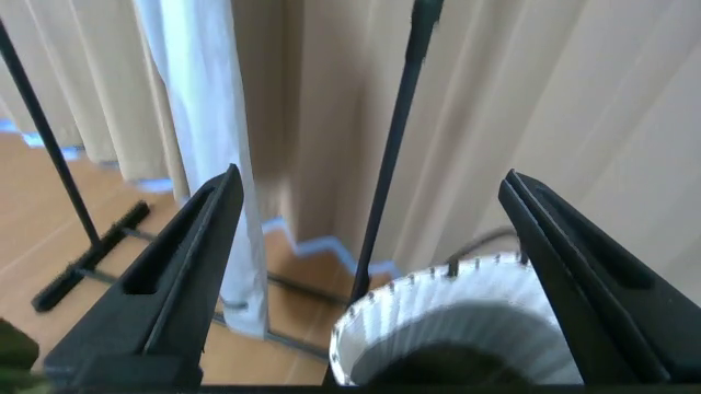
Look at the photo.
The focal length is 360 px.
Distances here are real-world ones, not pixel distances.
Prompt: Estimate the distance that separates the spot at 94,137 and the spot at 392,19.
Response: 94.1 cm

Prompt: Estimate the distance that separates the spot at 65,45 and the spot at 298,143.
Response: 63.6 cm

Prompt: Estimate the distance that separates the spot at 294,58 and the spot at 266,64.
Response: 10.0 cm

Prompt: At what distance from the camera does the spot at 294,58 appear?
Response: 71.4 cm

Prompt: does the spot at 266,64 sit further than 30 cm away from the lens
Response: yes

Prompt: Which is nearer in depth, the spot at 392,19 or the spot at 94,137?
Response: the spot at 392,19

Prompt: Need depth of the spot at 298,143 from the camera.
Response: 82.1 cm

